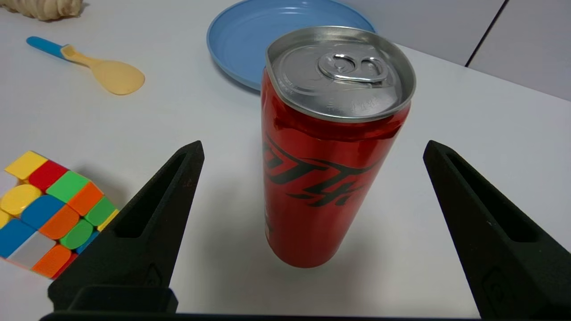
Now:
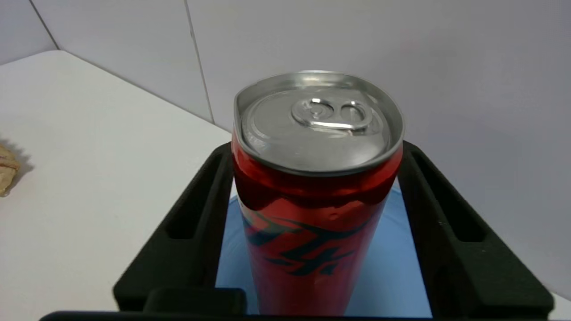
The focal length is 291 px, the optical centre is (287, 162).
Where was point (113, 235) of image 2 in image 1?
[158, 38]
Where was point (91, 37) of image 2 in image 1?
out of view
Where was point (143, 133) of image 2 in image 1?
out of view
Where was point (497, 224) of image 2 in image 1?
[385, 12]
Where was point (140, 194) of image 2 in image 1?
[168, 21]
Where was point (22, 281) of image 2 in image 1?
[110, 55]
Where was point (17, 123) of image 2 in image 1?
out of view
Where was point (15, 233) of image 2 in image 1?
[93, 38]
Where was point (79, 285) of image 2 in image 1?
[146, 56]
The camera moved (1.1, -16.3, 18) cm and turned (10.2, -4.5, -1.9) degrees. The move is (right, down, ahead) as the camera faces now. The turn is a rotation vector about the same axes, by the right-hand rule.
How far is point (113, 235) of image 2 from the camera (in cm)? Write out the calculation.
Match in image 1: (158, 38)
Lens distortion: small
With the camera's turn undone = (158, 38) rotated by (-10.2, 4.5, 1.9) degrees = (194, 95)
Shift in y = 95 - 235 = -140 px
Pixels from centre = 95 - 162 = -67 px
Depth = (focal length * move down - pixels from centre * move ahead) / shift = (291 * (-16.3) - (-67) * 18) / (-140) = (-4743.3 - (-1206)) / (-140) = -3537.3 / (-140) = 25.3 cm
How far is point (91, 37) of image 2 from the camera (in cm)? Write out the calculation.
Match in image 1: out of view, so can't triangulate
Depth ~ 40.2 cm
